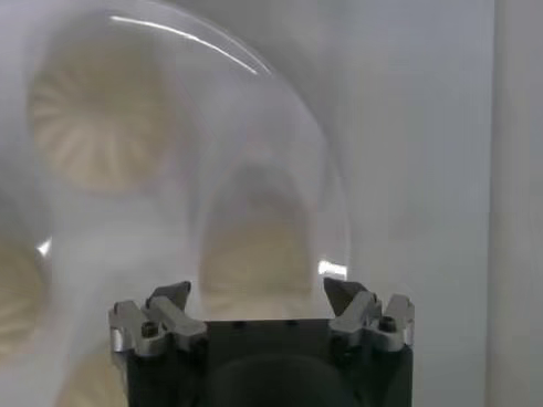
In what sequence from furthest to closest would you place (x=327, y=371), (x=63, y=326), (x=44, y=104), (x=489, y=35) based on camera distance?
(x=489, y=35) > (x=63, y=326) > (x=44, y=104) > (x=327, y=371)

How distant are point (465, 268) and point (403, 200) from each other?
9.5 centimetres

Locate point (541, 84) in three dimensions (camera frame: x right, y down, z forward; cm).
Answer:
(23.5, -10.4, 33.2)

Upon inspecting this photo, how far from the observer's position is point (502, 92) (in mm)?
334

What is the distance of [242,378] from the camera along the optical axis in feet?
0.420

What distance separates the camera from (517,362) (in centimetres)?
35.1

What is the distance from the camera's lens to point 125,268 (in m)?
0.237

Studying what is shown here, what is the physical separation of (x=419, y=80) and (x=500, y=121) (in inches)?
3.65

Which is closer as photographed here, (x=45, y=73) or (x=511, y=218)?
(x=45, y=73)

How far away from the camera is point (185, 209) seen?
247 mm

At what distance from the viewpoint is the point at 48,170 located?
0.704 feet

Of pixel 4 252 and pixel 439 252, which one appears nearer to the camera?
pixel 4 252

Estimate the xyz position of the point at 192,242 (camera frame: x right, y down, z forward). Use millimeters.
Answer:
(-55, 27, 251)

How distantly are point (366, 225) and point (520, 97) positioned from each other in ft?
0.608

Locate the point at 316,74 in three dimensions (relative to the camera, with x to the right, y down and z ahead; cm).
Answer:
(3.3, -9.6, 27.6)

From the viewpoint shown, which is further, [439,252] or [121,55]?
[439,252]

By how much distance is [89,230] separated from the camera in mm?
227

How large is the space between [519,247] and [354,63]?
0.235 metres

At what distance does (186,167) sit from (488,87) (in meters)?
0.273

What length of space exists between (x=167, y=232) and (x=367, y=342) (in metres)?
0.147

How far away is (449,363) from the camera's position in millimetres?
346

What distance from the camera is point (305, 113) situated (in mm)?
250

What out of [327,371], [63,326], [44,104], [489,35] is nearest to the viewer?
[327,371]
